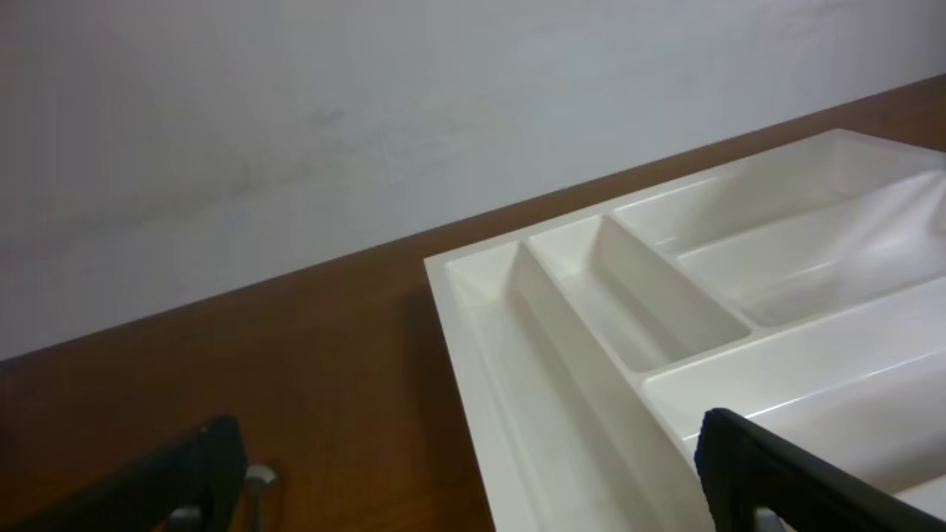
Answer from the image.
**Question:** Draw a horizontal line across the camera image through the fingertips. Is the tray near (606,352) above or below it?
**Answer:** The tray near (606,352) appears above the fingertips in the camera image.

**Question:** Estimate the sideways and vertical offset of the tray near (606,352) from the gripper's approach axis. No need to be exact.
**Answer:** Move the gripper 8 cm right and 10 cm down.

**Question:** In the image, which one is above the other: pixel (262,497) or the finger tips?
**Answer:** The finger tips appear above pixel (262,497) in the image.

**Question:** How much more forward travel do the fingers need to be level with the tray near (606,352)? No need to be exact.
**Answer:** Approx. 16 cm.

